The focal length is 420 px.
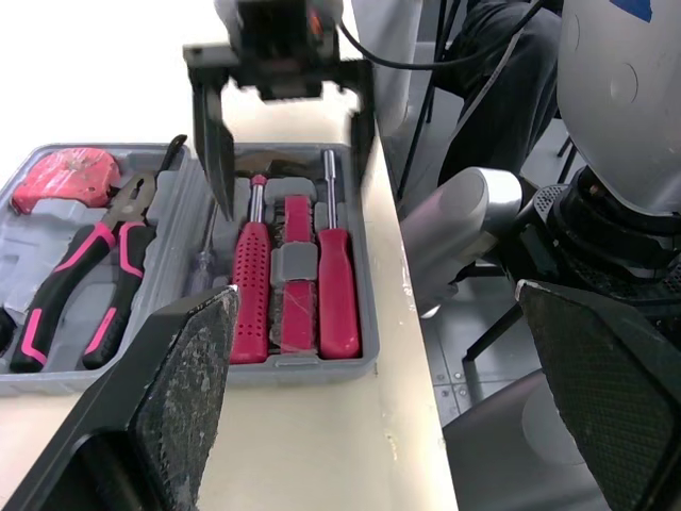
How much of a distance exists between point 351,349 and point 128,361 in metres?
0.153

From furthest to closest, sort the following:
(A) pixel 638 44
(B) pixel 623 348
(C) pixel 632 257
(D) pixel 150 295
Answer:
(C) pixel 632 257 → (D) pixel 150 295 → (A) pixel 638 44 → (B) pixel 623 348

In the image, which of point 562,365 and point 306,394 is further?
point 306,394

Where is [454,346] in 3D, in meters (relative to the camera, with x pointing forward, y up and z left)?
(0.963, -0.204, -0.261)

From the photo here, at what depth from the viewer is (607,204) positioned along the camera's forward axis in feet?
0.918

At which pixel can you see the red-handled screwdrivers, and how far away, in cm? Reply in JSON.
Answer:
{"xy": [338, 296], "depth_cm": 22.7}

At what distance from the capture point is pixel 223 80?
216mm

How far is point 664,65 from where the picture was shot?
17.3 cm

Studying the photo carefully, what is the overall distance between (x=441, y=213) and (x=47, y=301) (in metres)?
0.340

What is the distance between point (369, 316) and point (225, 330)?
0.139 meters

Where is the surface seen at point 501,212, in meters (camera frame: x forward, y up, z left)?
(0.393, 0.043, -0.151)

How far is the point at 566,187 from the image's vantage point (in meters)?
0.334

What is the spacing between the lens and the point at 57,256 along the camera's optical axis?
252mm

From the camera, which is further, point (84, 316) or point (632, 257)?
point (632, 257)

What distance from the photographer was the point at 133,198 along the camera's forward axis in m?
0.280

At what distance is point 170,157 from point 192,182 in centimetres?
3.8

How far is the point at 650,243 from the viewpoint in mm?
269

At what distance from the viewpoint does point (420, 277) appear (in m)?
0.475
